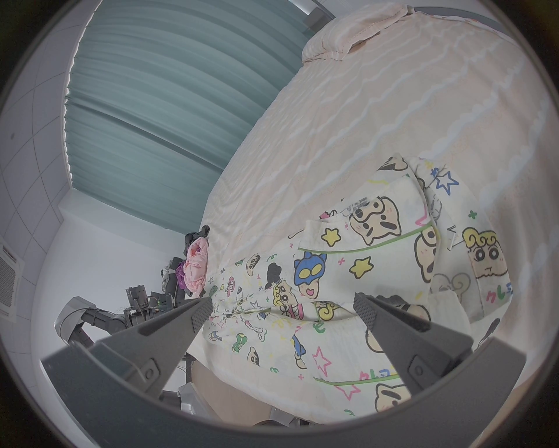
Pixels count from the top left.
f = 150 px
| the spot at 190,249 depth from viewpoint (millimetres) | 743 |
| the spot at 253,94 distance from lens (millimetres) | 1077 |
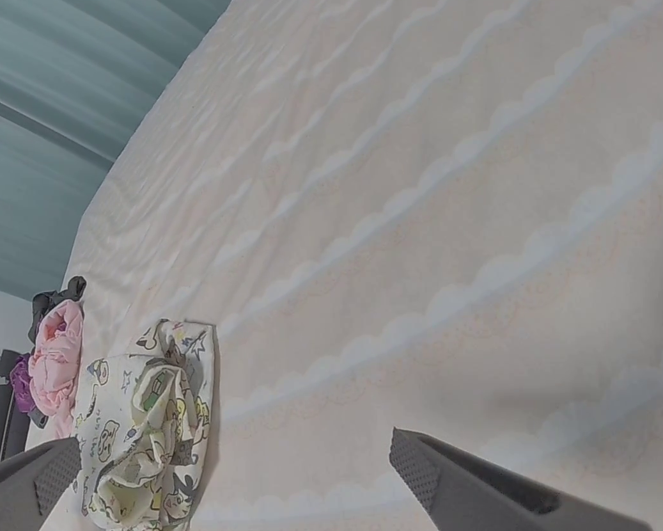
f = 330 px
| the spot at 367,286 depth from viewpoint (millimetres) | 216 |
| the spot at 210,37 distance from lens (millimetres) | 898 |
